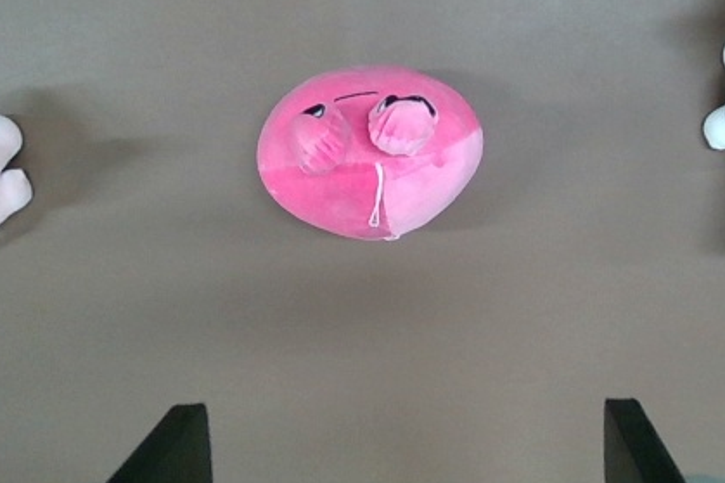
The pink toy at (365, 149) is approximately 17 cm in width.
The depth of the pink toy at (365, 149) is 50 cm.
